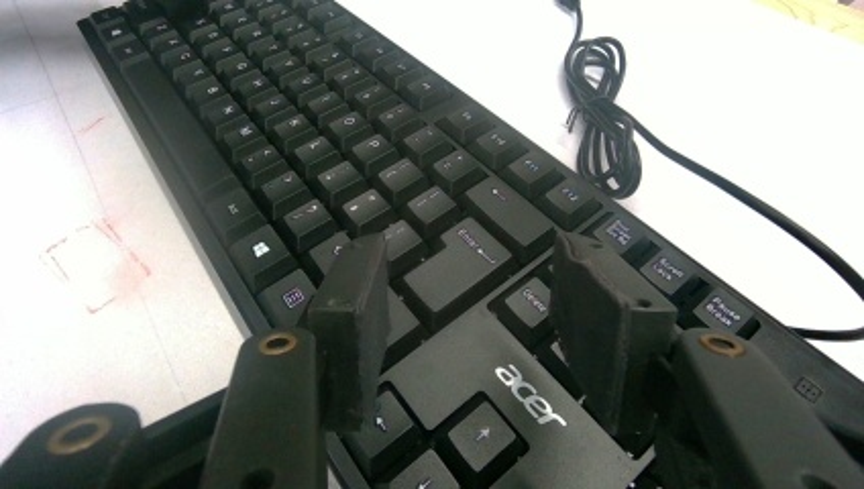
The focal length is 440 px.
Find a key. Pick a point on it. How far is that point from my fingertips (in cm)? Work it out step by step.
Where the fingertips would meet: at (466, 269), depth ≈ 11.2 cm
Key: at (469, 267), depth ≈ 14.4 cm
Forward = object depth − fingertip depth = 14.4 − 11.2 = 3.2 cm
Right of the fingertips ≈ 0.4 cm
Down from the fingertips ≈ 0.1 cm
Straight-line distance = √(forward² + right² + down²) = √(3.2² + 0.4² + 0.1²) = 3.2 cm
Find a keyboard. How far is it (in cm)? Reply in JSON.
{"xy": [318, 145], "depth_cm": 18.0}
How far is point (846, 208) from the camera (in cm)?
18.9
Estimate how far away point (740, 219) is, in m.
0.183
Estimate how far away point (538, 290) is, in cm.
13.8
